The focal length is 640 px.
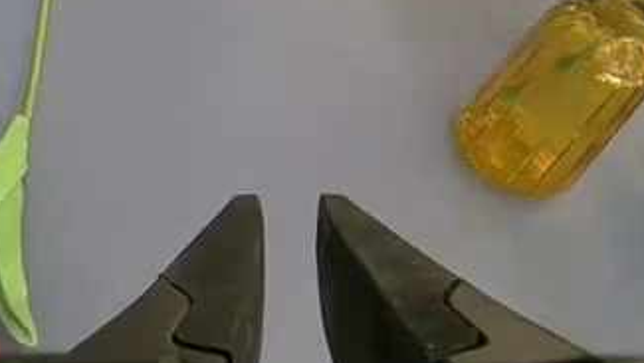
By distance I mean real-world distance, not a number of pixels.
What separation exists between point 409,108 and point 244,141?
3.92 inches

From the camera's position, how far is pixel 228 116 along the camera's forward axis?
12.88 inches

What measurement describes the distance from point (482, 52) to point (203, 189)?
0.205m

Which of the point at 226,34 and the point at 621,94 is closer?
the point at 621,94

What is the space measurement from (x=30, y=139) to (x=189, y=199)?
0.080 meters

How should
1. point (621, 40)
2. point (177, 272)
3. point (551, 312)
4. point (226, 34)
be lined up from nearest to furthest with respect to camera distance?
point (177, 272), point (621, 40), point (551, 312), point (226, 34)

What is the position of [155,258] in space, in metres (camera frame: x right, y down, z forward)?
(-0.072, 0.033, 0.275)

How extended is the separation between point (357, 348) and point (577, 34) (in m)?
0.247

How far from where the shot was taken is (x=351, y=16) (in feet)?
1.292

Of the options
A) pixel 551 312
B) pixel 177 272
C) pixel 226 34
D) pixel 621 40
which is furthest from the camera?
pixel 226 34

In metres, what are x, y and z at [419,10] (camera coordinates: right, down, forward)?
(0.061, -0.109, 0.415)

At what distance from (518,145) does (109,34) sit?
0.718ft

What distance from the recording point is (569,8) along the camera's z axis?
29.8 centimetres

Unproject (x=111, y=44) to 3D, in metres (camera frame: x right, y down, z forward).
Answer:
(-0.113, -0.073, 0.330)

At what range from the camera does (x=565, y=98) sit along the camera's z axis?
12.05 inches

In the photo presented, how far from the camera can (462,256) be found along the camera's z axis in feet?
1.058

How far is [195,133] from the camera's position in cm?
31.5

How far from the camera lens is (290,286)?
287 mm

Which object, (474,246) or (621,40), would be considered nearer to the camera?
(621,40)

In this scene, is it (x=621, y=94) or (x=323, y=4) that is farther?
(x=323, y=4)

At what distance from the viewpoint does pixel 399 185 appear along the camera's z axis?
0.334 m

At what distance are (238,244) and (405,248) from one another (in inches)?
0.85

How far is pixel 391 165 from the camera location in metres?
0.340
